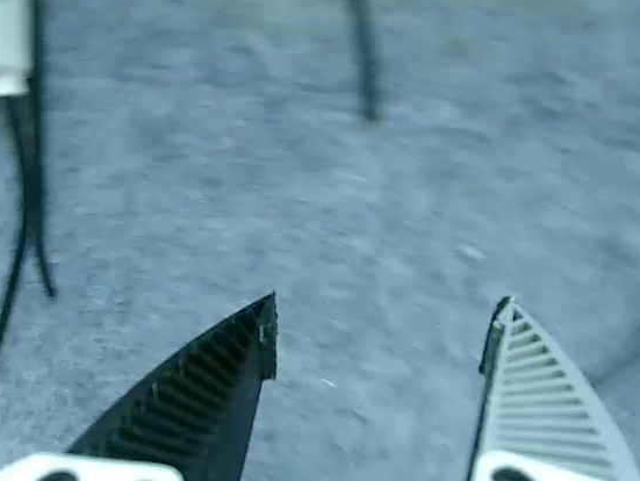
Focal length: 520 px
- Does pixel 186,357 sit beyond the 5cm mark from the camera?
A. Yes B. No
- A. Yes
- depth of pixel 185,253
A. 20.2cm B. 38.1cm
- A. 20.2cm
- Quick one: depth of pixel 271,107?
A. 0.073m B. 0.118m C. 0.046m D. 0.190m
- D. 0.190m
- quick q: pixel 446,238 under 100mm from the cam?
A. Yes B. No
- B. No
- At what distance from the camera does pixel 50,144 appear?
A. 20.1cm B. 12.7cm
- A. 20.1cm
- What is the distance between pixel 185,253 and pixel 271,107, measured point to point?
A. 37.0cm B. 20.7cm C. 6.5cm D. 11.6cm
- C. 6.5cm
